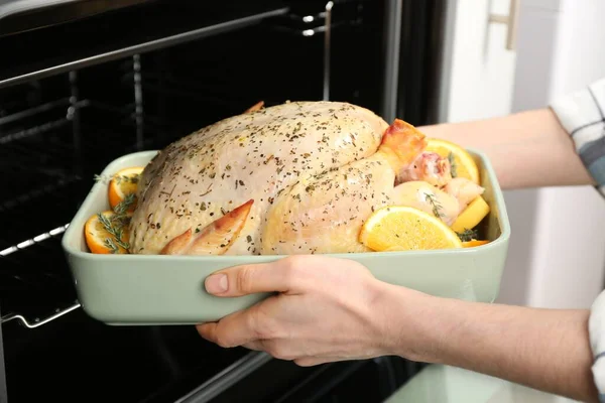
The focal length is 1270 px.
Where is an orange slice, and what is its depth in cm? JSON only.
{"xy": [406, 231], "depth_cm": 99.5}
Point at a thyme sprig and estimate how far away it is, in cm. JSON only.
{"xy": [113, 232], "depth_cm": 102.8}
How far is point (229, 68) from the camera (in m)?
1.36
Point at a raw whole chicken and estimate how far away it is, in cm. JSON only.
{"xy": [286, 183], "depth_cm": 100.7}
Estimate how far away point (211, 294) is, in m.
0.97
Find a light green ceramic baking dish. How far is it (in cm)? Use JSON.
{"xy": [189, 273], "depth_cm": 96.5}
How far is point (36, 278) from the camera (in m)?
1.16
